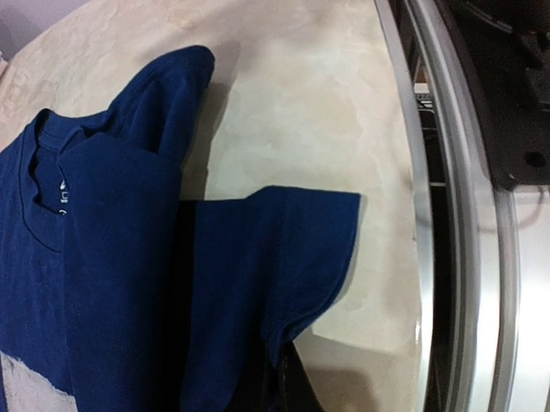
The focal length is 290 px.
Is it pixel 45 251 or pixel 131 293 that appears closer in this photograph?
pixel 131 293

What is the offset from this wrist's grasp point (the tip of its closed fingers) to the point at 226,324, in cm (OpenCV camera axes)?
(-1.7, -0.8, 0.6)

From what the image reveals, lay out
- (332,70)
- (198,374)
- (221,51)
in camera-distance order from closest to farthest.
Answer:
(198,374), (332,70), (221,51)

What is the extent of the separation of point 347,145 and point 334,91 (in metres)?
0.026

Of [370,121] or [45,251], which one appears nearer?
[370,121]

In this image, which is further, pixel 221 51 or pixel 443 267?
pixel 221 51

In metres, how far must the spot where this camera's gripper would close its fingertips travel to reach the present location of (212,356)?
0.023

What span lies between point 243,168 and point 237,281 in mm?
45

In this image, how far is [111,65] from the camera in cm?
17.0

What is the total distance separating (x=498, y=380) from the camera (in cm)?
6.9

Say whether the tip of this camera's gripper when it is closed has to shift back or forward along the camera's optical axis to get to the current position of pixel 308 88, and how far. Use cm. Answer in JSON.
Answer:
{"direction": "forward", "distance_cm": 2.7}

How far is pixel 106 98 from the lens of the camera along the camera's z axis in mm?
160

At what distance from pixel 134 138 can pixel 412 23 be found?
0.472ft

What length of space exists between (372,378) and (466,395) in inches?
1.45

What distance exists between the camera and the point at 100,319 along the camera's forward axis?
87 millimetres

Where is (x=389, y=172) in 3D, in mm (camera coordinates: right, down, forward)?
(43, -11, 101)

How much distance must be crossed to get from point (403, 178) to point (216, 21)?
0.138 meters

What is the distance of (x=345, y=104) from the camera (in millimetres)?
113

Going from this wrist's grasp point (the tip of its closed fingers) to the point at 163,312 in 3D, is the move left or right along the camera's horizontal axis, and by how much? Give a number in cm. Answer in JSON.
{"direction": "left", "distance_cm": 4.2}

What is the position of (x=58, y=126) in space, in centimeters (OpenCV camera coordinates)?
(-15.4, -5.4, 16.7)

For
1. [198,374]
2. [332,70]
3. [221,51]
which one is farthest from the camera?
[221,51]

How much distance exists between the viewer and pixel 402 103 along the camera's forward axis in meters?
0.106

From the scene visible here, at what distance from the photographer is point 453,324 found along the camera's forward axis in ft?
0.276

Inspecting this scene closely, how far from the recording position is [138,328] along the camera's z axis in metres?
0.089

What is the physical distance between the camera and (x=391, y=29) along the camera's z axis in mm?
118

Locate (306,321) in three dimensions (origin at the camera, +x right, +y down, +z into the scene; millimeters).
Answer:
(11, 40, 93)

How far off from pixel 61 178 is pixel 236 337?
145mm
